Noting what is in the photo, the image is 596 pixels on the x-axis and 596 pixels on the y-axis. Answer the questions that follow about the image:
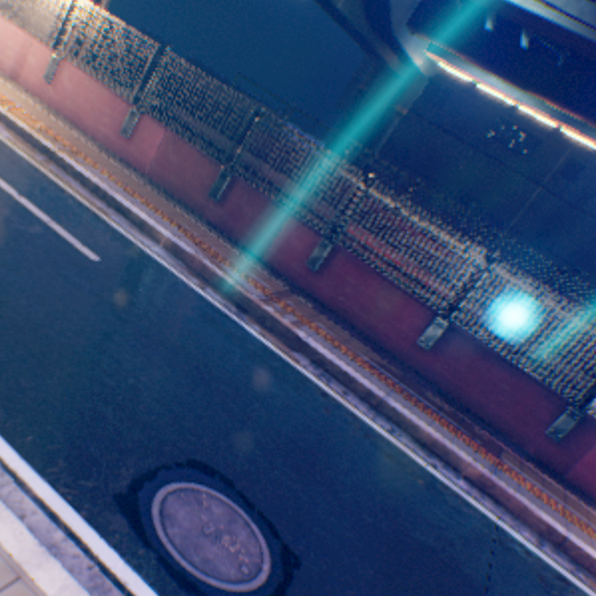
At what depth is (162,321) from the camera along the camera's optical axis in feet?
25.3

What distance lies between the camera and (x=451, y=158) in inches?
2081

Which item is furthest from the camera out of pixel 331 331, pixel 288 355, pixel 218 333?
pixel 331 331

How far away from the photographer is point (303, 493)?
6187 mm

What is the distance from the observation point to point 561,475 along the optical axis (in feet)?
34.7

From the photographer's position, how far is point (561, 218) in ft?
175

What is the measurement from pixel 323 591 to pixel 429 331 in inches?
251

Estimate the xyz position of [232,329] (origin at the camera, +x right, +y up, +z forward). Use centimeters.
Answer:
(-96, -46, 884)

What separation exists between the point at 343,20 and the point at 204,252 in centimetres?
2329

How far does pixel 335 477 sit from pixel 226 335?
2.56 m

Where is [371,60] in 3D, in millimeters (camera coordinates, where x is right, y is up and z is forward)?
(3821, 13524, 38975)

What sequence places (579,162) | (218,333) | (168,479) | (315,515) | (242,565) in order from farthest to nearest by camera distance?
(579,162), (218,333), (315,515), (168,479), (242,565)

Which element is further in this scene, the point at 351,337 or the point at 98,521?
the point at 351,337

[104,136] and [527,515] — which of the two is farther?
[104,136]

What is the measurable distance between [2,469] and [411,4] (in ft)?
107

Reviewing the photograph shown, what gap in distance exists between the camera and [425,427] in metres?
9.22

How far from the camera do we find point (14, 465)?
4.16 meters

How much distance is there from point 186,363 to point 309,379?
2302 mm

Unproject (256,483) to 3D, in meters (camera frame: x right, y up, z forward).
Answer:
(-0.42, -1.72, 5.83)

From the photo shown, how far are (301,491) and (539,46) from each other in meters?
29.2

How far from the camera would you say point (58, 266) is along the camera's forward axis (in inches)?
290

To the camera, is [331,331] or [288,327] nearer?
[288,327]

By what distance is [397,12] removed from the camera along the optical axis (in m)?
31.3
